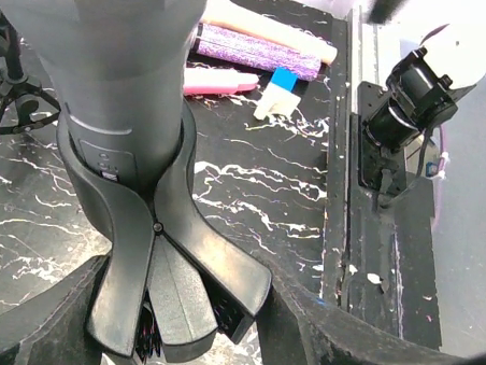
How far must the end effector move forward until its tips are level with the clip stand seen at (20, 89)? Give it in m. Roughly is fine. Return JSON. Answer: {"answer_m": 0.28}
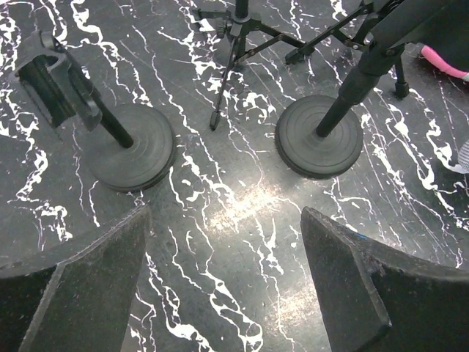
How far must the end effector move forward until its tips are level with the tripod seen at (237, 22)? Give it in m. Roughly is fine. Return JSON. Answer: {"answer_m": 0.25}
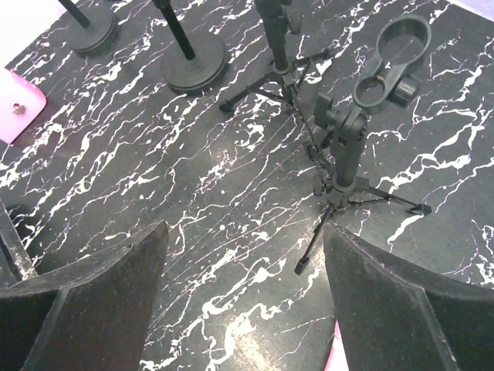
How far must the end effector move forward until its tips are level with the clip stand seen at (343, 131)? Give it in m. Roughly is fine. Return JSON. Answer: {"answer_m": 0.07}
